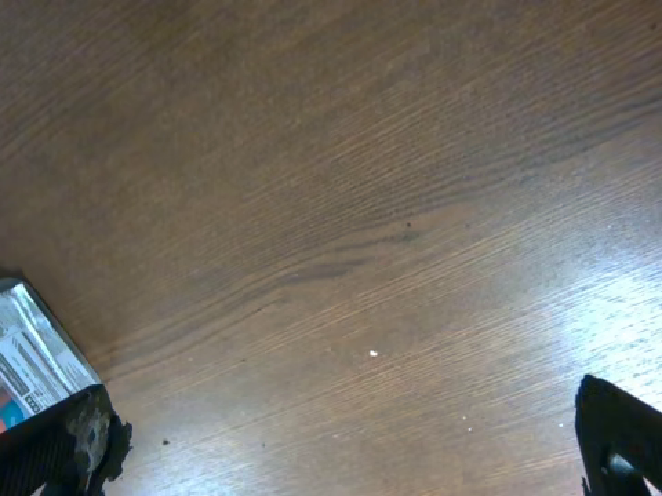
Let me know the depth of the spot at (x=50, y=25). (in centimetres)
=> 27.1 centimetres
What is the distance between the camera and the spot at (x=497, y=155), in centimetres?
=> 25.9 centimetres
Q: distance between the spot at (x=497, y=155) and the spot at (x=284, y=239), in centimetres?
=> 13.8 centimetres
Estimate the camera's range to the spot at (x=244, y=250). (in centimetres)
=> 29.5 centimetres
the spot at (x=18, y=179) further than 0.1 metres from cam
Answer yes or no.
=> Yes
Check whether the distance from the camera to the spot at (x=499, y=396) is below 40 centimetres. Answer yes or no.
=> Yes
